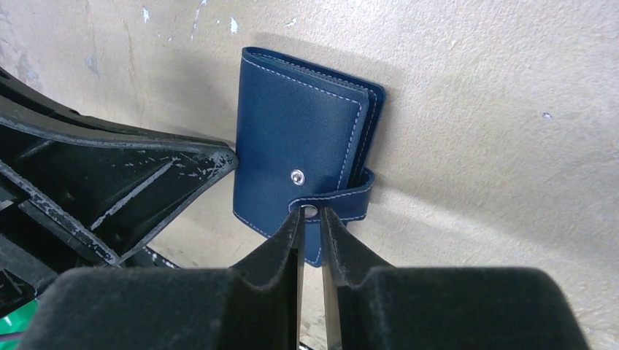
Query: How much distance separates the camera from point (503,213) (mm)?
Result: approx. 142 mm
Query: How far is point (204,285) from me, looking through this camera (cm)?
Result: approx. 3.3 cm
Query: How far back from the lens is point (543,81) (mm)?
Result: approx. 115 mm
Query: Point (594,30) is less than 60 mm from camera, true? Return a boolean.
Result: false
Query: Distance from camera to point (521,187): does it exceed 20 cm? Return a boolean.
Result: false
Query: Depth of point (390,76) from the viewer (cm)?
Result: approx. 14.1 cm
